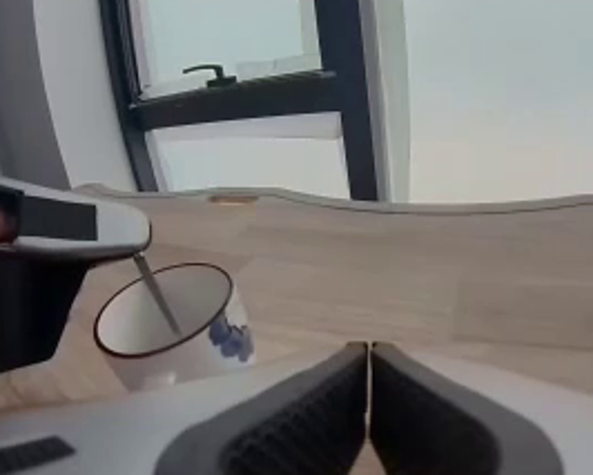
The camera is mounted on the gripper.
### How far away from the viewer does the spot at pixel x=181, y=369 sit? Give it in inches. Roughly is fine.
6

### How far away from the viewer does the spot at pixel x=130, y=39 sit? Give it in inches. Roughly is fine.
43

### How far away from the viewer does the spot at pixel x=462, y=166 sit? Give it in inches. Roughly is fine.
30

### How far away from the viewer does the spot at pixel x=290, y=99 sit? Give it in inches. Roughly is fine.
34

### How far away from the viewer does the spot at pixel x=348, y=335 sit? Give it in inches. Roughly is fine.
11

